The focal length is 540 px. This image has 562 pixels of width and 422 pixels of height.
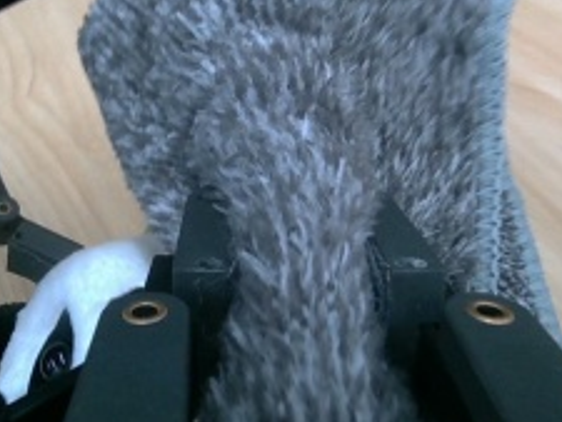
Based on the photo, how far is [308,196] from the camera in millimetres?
87

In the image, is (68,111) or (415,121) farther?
(68,111)

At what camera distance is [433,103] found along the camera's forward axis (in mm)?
132

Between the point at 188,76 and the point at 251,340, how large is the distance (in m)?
0.061

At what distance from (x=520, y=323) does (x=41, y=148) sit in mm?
281

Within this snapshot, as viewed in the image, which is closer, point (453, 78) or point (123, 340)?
point (123, 340)

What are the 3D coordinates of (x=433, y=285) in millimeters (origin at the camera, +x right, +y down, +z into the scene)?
(22, 11, 81)

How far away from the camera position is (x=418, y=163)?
0.127 m

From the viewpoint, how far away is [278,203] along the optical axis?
0.086m

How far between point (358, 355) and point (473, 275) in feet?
0.153

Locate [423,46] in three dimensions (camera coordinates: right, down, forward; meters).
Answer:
(0.035, -0.041, 0.137)

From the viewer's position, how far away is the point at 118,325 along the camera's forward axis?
0.069 meters

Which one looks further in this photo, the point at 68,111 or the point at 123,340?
the point at 68,111

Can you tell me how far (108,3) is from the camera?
0.132 metres

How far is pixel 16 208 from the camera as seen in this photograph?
17.7 centimetres

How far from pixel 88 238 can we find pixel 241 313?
20.4cm

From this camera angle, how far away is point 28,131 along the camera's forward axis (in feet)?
0.990

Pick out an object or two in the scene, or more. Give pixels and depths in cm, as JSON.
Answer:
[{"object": "cloth", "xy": [313, 146], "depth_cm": 9.2}]
